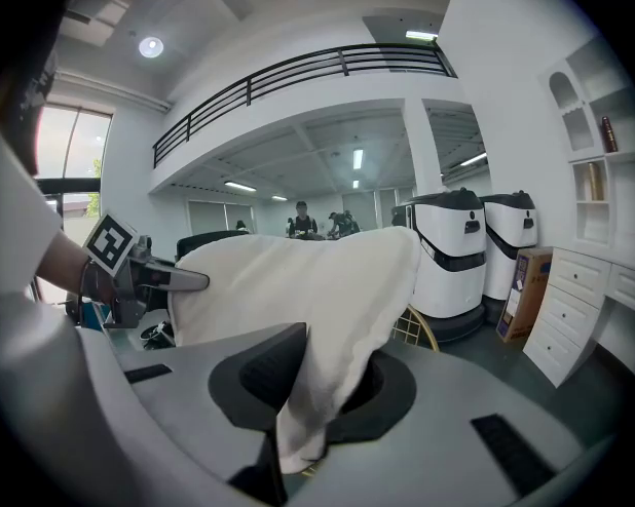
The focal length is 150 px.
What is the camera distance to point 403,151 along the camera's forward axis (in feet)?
9.404

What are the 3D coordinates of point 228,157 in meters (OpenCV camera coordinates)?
(-1.863, -2.009, 2.687)

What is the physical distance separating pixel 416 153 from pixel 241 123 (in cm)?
230.6

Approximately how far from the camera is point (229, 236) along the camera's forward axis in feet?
2.807

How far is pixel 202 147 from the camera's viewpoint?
1892 mm

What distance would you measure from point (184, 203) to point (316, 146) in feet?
13.553

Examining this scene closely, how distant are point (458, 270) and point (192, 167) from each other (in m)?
3.930

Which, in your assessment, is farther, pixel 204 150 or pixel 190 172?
pixel 190 172

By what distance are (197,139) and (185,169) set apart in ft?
2.258

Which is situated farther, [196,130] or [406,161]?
[406,161]

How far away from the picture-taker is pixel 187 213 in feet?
12.547

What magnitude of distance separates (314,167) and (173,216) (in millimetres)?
4281

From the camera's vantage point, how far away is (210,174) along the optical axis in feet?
10.886

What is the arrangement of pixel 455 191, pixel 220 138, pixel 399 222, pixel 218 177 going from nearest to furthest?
pixel 455 191 → pixel 399 222 → pixel 220 138 → pixel 218 177

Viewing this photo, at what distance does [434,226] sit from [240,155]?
11.643ft

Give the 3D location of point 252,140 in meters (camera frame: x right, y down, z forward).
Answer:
(-1.158, -2.013, 2.274)

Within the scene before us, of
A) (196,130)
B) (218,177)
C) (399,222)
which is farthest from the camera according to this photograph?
(218,177)

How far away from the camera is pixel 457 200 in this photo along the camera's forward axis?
29.40 inches

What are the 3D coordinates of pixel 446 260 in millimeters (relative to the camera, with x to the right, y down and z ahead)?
(798, 45, 807)

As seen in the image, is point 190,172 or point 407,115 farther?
point 190,172

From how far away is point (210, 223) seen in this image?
15.410 feet

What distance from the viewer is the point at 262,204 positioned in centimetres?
616.5

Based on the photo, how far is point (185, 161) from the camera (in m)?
2.044
